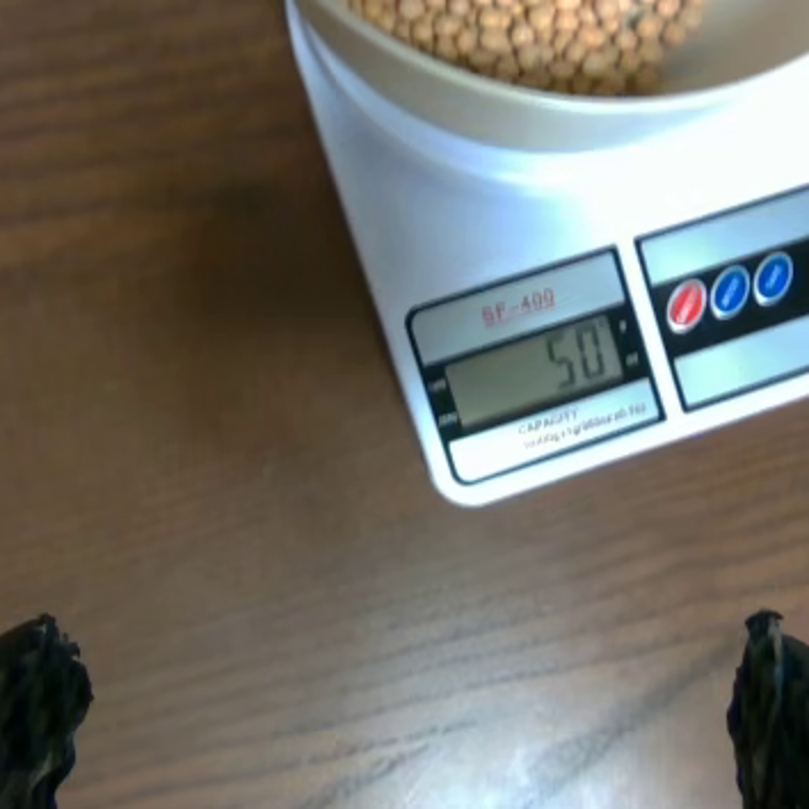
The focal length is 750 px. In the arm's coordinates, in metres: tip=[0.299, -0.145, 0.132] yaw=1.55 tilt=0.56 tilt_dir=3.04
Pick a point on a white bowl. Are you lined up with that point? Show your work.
White bowl: pixel (513, 113)
Where the gripper would land: (389, 565)
Gap right in the picture ≈ 0.022 m
Gap up in the picture ≈ 0.099 m
Picture right, in the arm's axes = (cos(yaw), sin(yaw)) = (cos(1.55), sin(1.55)) = (0.021, 1.000)
Picture up, in the arm's axes = (-sin(yaw), cos(yaw)) = (-1.000, 0.021)
Move = gap right × picture right + gap up × picture up = 0.022 × (0.021, 1.000) + 0.099 × (-1.000, 0.021) = (-0.099, 0.024) m
Goal = tip + move = (0.299, -0.145) + (-0.099, 0.024) = (0.200, -0.121) m
Length of the move = √((-0.099)² + 0.024²) = 0.102 m
Lined up (within 0.02 m)? 0.102 ≥ 0.02, so no
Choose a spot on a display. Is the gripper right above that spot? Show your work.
Display: pixel (542, 369)
Where the gripper would land: (389, 565)
Gap right in the picture ≈ 0.045 m
Gap up in the picture ≈ 0.060 m
Picture right, in the arm's axes = (cos(yaw), sin(yaw)) = (cos(1.55), sin(1.55)) = (0.021, 1.000)
Picture up, in the arm's axes = (-sin(yaw), cos(yaw)) = (-1.000, 0.021)
Move = gap right × picture right + gap up × picture up = 0.045 × (0.021, 1.000) + 0.060 × (-1.000, 0.021) = (-0.059, 0.046) m
Goal = tip + move = (0.299, -0.145) + (-0.059, 0.046) = (0.240, -0.099) m
Length of the move = √((-0.059)² + 0.046²) = 0.075 m
Lined up (within 0.02 m)? 0.075 ≥ 0.02, so no
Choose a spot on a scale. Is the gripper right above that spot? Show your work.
Scale: pixel (625, 289)
Where the gripper would land: (389, 565)
Gap right in the picture ≈ 0.069 m
Gap up in the picture ≈ 0.084 m
Picture right, in the arm's axes = (cos(yaw), sin(yaw)) = (cos(1.55), sin(1.55)) = (0.021, 1.000)
Picture up, in the arm's axes = (-sin(yaw), cos(yaw)) = (-1.000, 0.021)
Move = gap right × picture right + gap up × picture up = 0.069 × (0.021, 1.000) + 0.084 × (-1.000, 0.021) = (-0.083, 0.071) m
Goal = tip + move = (0.299, -0.145) + (-0.083, 0.071) = (0.216, -0.074) m
Length of the move = √((-0.083)² + 0.071²) = 0.109 m
Lined up (within 0.02 m)? 0.109 ≥ 0.02, so no
